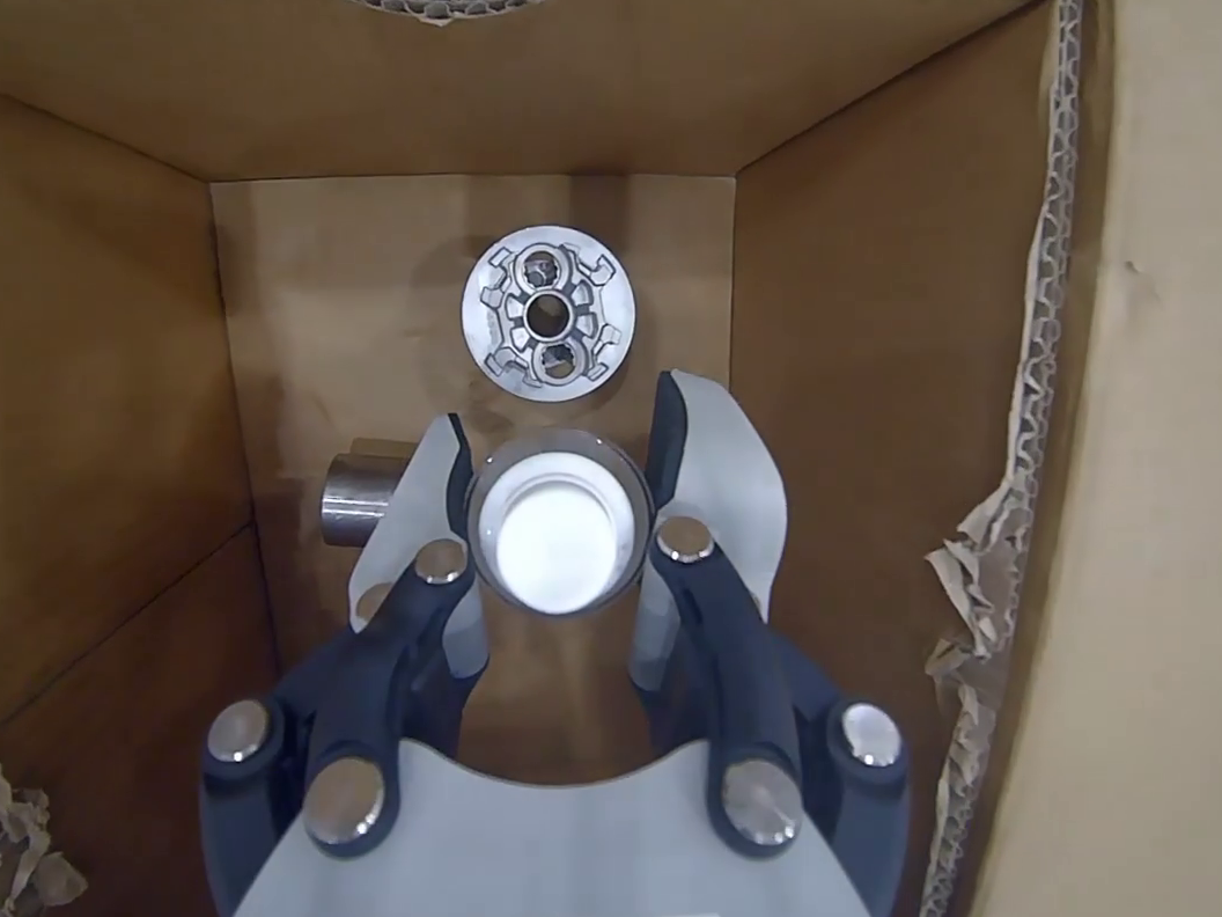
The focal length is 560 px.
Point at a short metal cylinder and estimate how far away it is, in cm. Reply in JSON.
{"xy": [353, 503], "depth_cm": 22.6}
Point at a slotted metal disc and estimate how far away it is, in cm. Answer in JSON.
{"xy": [549, 321], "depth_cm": 19.8}
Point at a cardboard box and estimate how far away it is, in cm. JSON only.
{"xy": [1184, 362], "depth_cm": 10.4}
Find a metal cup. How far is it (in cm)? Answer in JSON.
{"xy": [553, 535], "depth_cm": 10.2}
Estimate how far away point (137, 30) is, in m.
0.103
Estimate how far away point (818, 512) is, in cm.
18.5
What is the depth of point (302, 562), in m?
0.254
